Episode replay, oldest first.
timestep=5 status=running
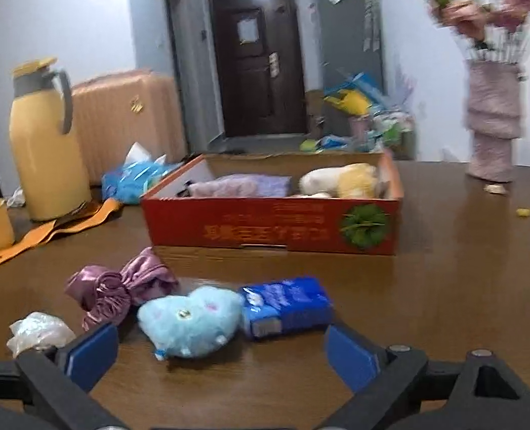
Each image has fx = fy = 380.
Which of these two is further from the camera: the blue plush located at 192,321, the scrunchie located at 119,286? the scrunchie
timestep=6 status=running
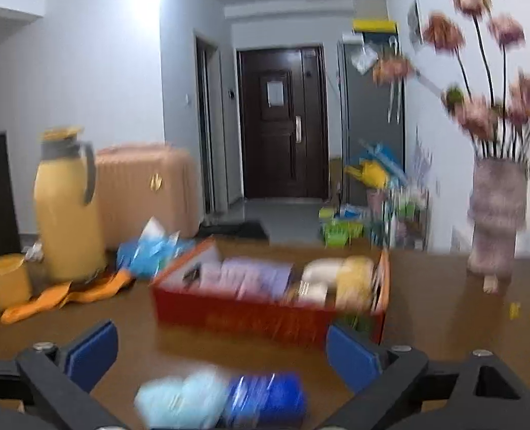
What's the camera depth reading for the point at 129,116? 3.010 m
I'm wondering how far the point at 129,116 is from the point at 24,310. 2.761 m
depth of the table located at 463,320 0.514 m
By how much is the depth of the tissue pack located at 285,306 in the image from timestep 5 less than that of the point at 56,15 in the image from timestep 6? 2.610 m
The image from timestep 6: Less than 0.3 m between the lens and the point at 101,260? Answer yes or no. no
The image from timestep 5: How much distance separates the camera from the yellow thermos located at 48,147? 0.607 m
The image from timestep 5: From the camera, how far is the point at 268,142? 4.710 m
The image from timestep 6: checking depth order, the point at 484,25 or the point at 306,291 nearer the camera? the point at 306,291
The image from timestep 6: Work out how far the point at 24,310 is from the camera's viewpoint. 0.551 m
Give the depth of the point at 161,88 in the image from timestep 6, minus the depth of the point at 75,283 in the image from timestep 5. 2.609 m
